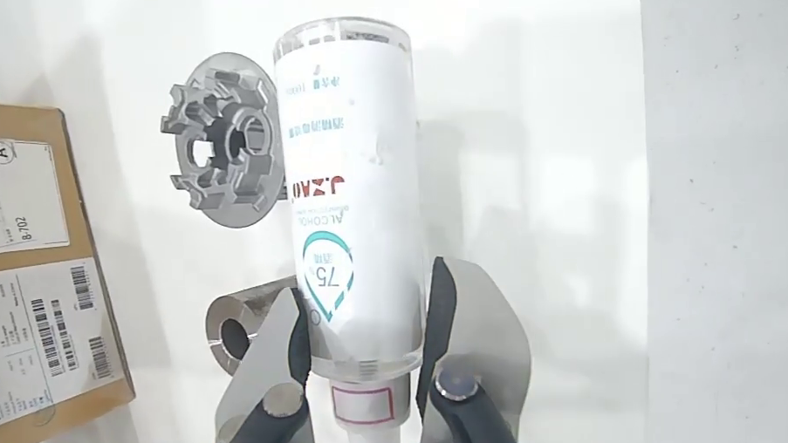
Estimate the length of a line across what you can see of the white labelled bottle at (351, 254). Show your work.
Real size ≈ 3.3 cm
Opposite edges: (294, 259), (422, 248)
Size in the image = √((422 − 294)² + (259 − 248)²) = 128 px
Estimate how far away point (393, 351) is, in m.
0.11
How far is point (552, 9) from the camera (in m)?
0.13
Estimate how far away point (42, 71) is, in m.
0.30
